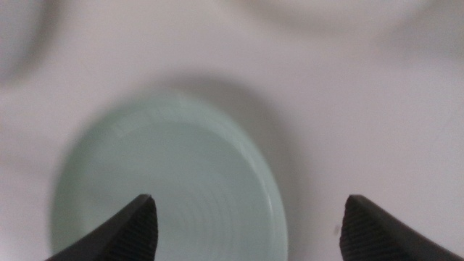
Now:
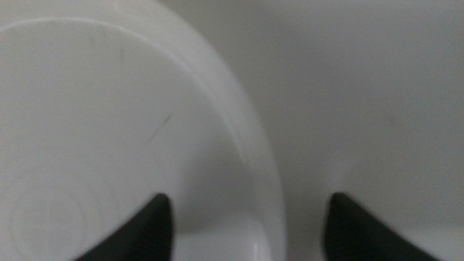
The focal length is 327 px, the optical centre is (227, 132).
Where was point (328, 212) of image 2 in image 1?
on the gripper
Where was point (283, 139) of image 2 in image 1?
out of view
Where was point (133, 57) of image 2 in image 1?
out of view
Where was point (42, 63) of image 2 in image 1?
out of view
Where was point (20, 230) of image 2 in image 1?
out of view
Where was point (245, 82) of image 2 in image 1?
out of view
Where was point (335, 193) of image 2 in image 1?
on the gripper
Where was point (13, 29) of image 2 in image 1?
out of view
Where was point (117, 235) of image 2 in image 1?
on the gripper
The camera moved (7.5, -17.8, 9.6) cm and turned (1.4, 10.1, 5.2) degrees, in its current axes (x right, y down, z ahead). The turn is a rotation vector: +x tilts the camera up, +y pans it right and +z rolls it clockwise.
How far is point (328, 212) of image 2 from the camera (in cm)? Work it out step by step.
Same point in image 1: it moves with the camera, so can't triangulate
Depth by eye: about 11.5 cm
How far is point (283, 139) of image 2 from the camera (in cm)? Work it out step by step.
Same point in image 1: out of view, so can't triangulate
Depth by eye: about 12.1 cm
